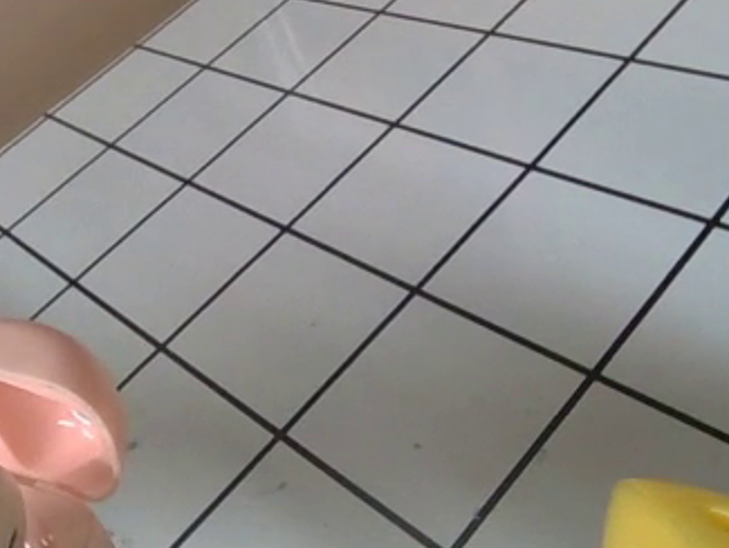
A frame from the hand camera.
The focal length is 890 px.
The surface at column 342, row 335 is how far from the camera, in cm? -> approximately 44.8 cm
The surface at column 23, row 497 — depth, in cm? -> approximately 10.9 cm
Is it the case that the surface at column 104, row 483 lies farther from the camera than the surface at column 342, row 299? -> no
